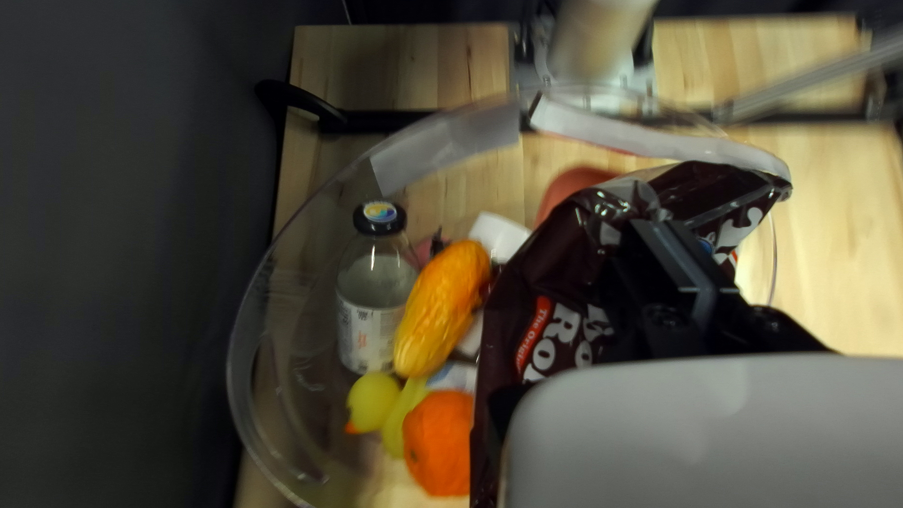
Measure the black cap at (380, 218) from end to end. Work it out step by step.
Real size ≈ 4.0 cm
Edge pixels: (352, 218), (406, 218)
Size in pixels = 406 − 352 = 54 px
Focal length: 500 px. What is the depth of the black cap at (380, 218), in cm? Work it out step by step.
Distance from the camera = focal length × real size ÷ size in pixels = 500 × 4.0 ÷ 54 = 37.0 cm
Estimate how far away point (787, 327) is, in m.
0.108
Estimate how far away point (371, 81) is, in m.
0.638
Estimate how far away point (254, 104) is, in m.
0.559
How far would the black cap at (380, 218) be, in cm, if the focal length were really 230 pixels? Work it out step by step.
Distance from the camera = focal length × real size ÷ size in pixels = 230 × 4.0 ÷ 54 = 17.0 cm
